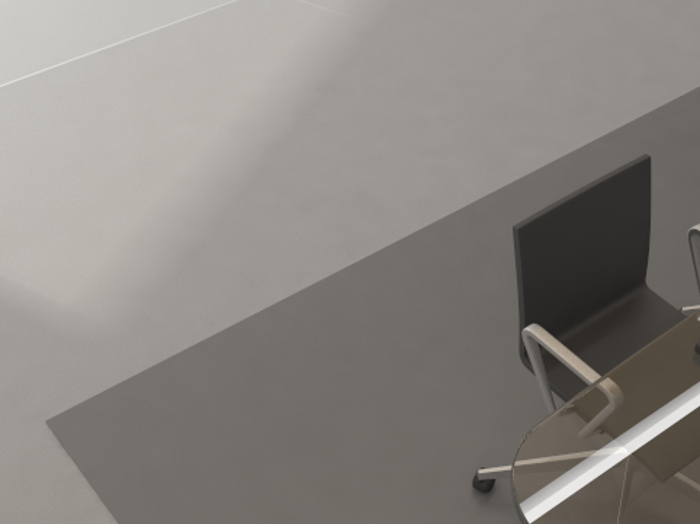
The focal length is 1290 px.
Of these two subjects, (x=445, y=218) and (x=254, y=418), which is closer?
(x=254, y=418)

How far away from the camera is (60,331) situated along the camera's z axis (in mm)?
3721

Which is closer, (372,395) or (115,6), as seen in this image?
(372,395)

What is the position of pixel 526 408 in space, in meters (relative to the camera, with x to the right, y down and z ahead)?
(0.47, 0.39, 3.45)

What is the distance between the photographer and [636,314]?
3106 millimetres

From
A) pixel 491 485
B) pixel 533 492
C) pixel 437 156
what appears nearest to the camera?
pixel 533 492

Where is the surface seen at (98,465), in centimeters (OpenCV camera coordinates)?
(-64, 51, 336)

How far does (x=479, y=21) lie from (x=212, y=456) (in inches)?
88.5

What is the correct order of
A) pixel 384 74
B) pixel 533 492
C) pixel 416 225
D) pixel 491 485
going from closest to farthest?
pixel 533 492 < pixel 491 485 < pixel 416 225 < pixel 384 74

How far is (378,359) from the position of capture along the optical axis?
11.8 ft

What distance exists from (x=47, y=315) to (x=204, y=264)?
0.47 metres

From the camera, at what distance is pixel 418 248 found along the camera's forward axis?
12.9ft

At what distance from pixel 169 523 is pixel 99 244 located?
42.4 inches

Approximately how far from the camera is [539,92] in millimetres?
4535

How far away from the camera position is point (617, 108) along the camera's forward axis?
4452 millimetres

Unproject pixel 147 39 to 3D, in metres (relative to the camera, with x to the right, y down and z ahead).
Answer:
(-0.76, -0.83, 4.83)

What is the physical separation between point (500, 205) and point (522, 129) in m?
0.42

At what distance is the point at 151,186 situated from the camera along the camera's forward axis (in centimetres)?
419

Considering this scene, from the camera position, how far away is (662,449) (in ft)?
7.96

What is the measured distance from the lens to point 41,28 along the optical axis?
181 inches

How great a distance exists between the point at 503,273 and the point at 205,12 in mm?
1820

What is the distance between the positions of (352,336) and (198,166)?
940mm

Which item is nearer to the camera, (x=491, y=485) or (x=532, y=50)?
(x=491, y=485)
